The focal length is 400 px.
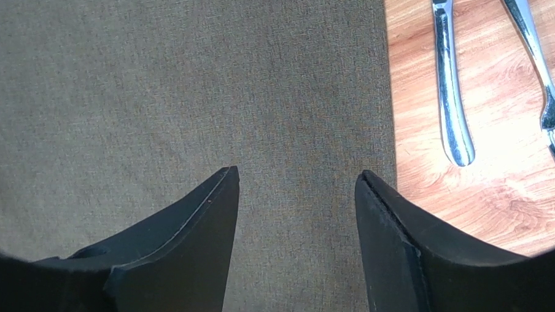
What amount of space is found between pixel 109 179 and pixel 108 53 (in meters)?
0.123

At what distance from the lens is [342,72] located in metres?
0.293

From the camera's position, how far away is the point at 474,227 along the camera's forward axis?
0.291 m

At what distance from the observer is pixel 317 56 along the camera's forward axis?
0.296m

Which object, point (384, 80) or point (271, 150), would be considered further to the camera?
point (271, 150)

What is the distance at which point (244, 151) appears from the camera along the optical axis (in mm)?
340

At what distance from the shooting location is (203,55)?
0.327 m

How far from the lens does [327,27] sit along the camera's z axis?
0.943ft

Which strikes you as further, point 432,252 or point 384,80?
point 384,80

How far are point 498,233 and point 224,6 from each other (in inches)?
10.66

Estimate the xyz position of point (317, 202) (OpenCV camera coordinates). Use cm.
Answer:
(3.4, 3.8, 33.0)

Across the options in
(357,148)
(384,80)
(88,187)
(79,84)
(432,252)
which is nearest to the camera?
(432,252)

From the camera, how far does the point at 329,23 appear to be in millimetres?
286

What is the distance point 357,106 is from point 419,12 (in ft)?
0.260

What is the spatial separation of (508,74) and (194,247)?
0.818ft

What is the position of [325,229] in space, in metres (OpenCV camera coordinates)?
(0.040, 0.061, 0.334)

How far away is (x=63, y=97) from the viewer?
39.1cm

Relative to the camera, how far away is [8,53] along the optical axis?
0.402 metres

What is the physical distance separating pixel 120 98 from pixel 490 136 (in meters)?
0.312

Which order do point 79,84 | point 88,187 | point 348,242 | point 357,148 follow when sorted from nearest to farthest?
1. point 357,148
2. point 348,242
3. point 79,84
4. point 88,187

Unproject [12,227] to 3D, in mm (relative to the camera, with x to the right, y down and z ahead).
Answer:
(-302, 81, 470)

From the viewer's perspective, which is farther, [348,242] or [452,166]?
[348,242]

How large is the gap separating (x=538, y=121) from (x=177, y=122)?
282 mm
